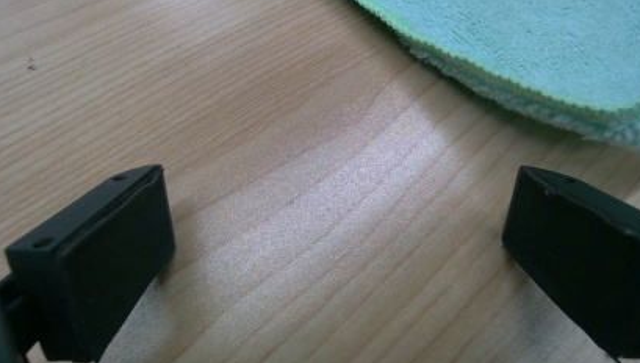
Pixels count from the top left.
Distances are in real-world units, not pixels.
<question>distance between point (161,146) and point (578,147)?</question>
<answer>~0.134 m</answer>
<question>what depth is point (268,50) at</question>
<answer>~0.123 m</answer>
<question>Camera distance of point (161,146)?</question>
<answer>~0.107 m</answer>
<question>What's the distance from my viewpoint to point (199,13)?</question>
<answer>~0.130 m</answer>
